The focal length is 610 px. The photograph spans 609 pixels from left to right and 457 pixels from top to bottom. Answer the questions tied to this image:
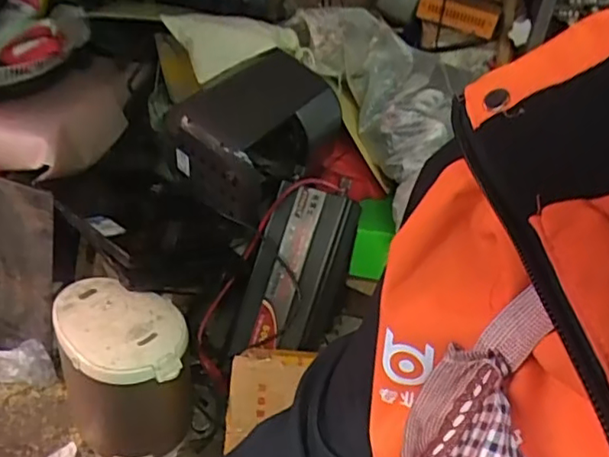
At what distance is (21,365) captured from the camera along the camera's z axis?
4.654ft

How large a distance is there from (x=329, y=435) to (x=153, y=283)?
102.7 centimetres

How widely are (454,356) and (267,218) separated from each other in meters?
1.244

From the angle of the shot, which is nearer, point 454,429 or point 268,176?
point 454,429

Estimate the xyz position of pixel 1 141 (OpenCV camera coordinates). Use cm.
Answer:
(-71.6, -20.5, 145.1)

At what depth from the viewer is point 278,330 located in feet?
4.549

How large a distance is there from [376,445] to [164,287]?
1094 millimetres

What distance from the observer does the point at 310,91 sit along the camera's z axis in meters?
1.594

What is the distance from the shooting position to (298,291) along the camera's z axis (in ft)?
4.536

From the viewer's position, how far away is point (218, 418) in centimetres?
140.6

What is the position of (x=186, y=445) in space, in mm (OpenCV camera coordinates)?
(-260, 477, 1344)

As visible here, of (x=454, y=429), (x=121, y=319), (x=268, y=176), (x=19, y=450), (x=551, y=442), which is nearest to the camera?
(x=551, y=442)

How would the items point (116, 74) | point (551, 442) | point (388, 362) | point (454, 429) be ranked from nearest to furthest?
point (551, 442)
point (454, 429)
point (388, 362)
point (116, 74)

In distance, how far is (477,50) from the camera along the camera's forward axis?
1729 millimetres

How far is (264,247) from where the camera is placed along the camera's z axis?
146.6 centimetres

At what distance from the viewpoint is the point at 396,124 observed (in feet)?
5.190

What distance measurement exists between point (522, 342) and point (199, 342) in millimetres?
1315

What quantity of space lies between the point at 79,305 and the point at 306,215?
534 millimetres

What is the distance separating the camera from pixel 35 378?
1420mm

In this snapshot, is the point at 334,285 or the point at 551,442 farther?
the point at 334,285

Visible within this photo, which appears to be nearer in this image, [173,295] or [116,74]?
[173,295]

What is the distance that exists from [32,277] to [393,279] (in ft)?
4.368

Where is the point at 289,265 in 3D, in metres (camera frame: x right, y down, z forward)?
(-0.033, 0.085, 1.398)
